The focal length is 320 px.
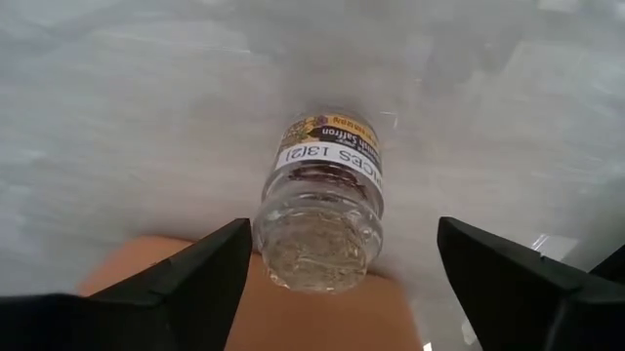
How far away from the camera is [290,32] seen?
0.111m

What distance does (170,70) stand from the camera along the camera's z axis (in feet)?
0.414

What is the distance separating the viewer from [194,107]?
0.447ft

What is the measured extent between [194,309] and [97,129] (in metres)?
0.126

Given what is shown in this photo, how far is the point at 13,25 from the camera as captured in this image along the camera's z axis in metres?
0.122

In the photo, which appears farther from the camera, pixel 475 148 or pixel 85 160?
pixel 85 160

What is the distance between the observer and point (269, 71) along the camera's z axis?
0.121m

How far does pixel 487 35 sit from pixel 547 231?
0.109 meters

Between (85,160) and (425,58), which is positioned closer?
(425,58)

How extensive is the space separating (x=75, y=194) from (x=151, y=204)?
1.88 inches

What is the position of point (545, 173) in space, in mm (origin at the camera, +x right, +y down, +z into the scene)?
(98, -1, 135)

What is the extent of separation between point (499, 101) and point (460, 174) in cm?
3.6

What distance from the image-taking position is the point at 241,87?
12.7 cm

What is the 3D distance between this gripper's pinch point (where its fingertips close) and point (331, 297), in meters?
0.067

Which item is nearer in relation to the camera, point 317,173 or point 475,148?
point 317,173

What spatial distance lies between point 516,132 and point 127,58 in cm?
15.7

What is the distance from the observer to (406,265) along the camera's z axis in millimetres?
190

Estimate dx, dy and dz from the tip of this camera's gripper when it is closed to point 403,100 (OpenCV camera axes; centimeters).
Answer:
(2.3, -4.8, 1.3)

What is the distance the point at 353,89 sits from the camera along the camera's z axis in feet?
0.400

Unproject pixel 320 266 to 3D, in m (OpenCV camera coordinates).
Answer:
(0.001, 0.029, 0.101)

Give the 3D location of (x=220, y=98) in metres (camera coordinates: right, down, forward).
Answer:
(-0.040, -0.032, 0.132)

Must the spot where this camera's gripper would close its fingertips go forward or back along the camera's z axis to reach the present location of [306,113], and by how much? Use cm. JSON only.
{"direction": "forward", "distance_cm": 2.2}

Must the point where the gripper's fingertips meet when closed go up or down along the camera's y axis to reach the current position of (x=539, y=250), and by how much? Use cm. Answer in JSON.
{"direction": "down", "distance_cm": 2.1}

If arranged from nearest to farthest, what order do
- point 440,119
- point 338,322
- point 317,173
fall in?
point 317,173
point 440,119
point 338,322

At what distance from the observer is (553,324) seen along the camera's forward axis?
0.200 feet

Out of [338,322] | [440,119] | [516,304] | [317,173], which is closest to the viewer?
[516,304]

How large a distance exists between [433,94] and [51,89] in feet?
0.533
